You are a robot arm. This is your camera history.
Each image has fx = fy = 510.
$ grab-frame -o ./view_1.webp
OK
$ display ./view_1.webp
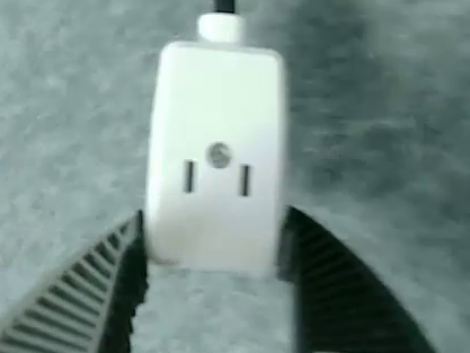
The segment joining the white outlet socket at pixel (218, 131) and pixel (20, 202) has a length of 16.2 centimeters.
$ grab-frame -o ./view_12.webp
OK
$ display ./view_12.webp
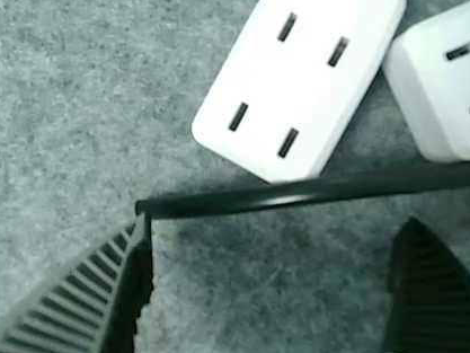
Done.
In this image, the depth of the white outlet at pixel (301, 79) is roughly 10.8 centimeters.
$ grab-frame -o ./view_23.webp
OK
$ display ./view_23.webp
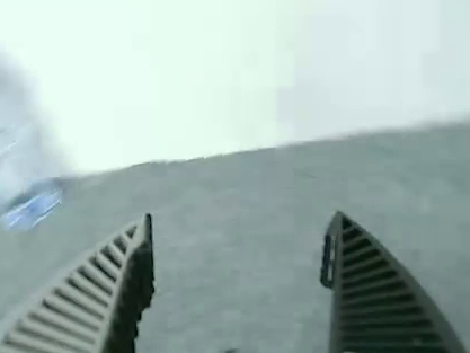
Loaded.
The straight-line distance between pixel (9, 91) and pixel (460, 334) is 46.8 centimeters.
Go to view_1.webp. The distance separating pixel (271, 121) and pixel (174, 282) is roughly 9.1 centimeters.
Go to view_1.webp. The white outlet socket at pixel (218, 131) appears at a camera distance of 11.6 centimeters.
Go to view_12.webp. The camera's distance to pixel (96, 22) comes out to 13.2 centimeters.
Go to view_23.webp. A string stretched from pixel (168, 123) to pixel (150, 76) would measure 6.3 centimeters.
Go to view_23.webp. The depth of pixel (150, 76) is 51.1 centimeters.
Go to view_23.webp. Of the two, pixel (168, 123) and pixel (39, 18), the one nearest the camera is pixel (39, 18).
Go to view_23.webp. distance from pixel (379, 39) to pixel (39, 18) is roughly 33.1 centimeters
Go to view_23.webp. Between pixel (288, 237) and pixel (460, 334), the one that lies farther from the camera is pixel (288, 237).
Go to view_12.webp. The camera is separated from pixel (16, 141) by 13.7 centimeters.
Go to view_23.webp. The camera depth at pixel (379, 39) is 51.0 centimeters.
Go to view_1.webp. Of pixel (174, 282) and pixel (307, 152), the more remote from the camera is pixel (174, 282).
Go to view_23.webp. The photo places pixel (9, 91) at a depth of 50.6 centimeters.
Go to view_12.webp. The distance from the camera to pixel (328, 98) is 10.7 centimeters.
